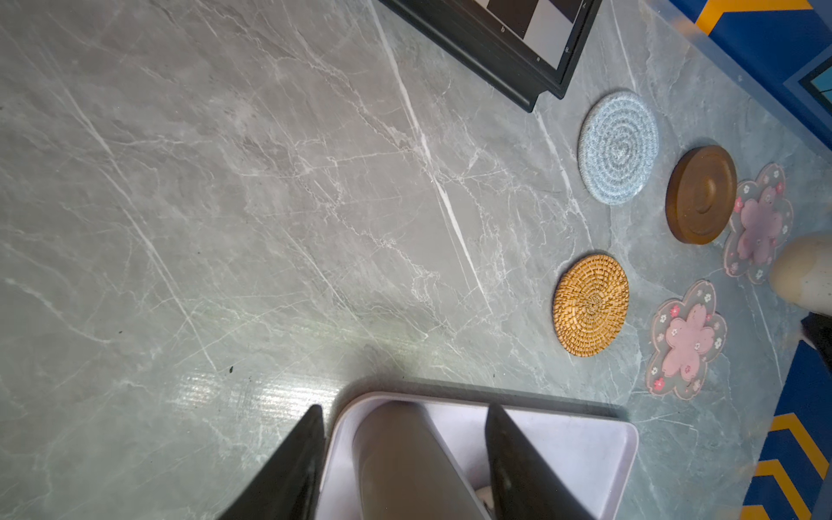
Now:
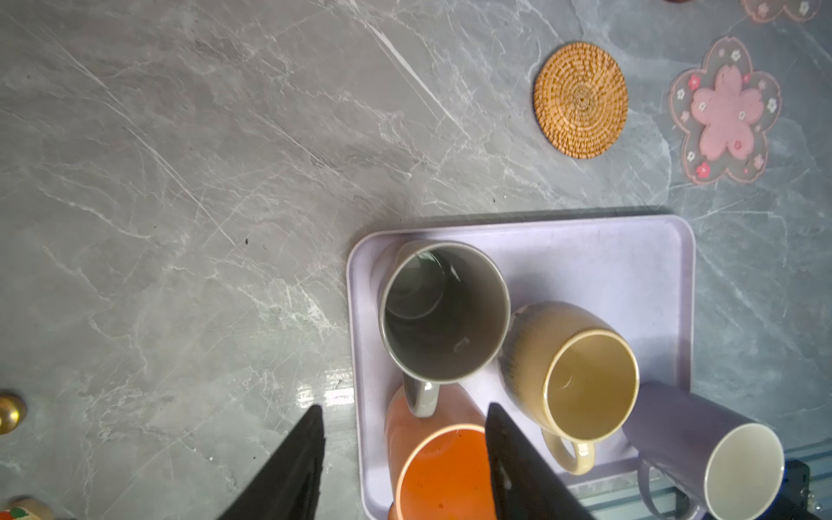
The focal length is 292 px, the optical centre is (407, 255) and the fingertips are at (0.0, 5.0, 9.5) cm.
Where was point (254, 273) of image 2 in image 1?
[228, 405]
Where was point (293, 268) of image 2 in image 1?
[275, 407]
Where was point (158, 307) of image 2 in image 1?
[92, 426]
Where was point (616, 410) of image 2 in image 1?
out of view
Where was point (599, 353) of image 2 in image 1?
out of view
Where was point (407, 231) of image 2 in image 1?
[408, 399]
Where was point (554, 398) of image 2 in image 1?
out of view
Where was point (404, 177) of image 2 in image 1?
[420, 336]
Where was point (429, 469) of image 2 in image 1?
out of view
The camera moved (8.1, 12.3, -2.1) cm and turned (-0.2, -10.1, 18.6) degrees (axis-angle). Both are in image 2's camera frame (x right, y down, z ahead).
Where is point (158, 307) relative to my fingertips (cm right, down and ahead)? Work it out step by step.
Same point in image 1: (92, 426)
Lens distortion: small
Without the rotation = (92, 426) rotated by (0.2, 10.1, -18.6) degrees = (243, 473)
Parallax in y = 473 - 307 = 166 px
Pixels from centre = 473 - 255 = 218 px
Depth = (focal length × move down - pixels from centre × move ahead) / parallax = (292 × 12.3 - 218 × (-2.1)) / 166 = (3591.6 - (-457.8)) / 166 = 4049.4 / 166 = 24.4 cm
Right of the camera ≈ -20.8 cm
Down from the camera ≈ 4.1 cm
Offset = (right, down, depth) - fingertips = (-20.8, 4.1, 24.4) - (0.0, 5.0, 9.5) = (-20.8, -0.9, 14.9) cm
Between the fingers? no
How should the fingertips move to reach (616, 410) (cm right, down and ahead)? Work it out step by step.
Same point in image 1: out of view, so can't triangulate
Depth by eye ≈ 23.5 cm
Right of the camera ≈ 17.0 cm
Down from the camera ≈ 11.7 cm
Offset = (right, down, depth) - fingertips = (17.0, 11.7, 23.5) - (0.0, 5.0, 9.5) = (17.0, 6.7, 14.0) cm
Between the fingers? no
